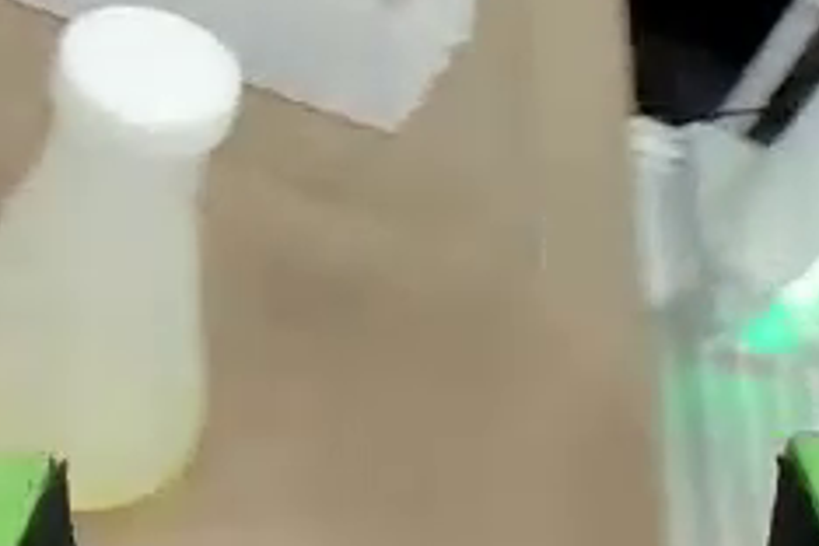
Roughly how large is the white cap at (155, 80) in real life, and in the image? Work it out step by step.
Actual span ≈ 5.3 cm
Endpoints: (65, 39), (234, 116)
Apparent span = √((234 − 65)² + (116 − 39)²) = 186 px
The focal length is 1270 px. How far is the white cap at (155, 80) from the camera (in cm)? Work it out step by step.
Depth = focal length × actual span ÷ apparent span = 1270 × 5.3 ÷ 186 = 36.2 cm
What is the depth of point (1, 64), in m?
0.57
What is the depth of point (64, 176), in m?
0.35
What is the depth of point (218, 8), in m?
0.60
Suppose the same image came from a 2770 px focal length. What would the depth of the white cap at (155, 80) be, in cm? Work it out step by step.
Depth = focal length × actual span ÷ apparent span = 2770 × 5.3 ÷ 186 = 78.9 cm
